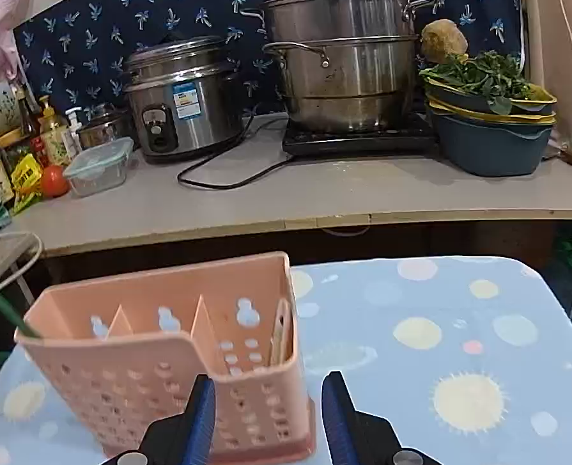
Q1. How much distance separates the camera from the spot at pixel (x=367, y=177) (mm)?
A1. Around 633 mm

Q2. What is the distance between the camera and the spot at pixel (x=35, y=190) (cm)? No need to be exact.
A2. Around 81 cm

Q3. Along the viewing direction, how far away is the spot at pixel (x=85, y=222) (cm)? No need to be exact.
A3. Around 65 cm

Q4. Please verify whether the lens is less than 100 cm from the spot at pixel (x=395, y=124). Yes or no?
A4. Yes

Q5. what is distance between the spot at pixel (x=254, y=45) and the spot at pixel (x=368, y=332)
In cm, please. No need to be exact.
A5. Around 86 cm

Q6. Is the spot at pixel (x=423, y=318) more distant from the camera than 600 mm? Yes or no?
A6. No

